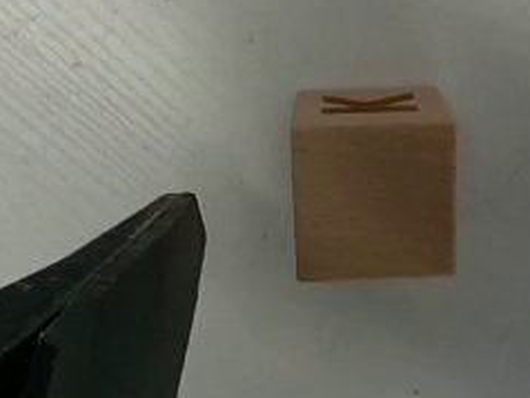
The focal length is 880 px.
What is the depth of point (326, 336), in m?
0.195
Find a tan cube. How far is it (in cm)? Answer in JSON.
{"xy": [373, 150], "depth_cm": 15.3}
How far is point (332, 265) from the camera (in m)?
0.159
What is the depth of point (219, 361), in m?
0.195
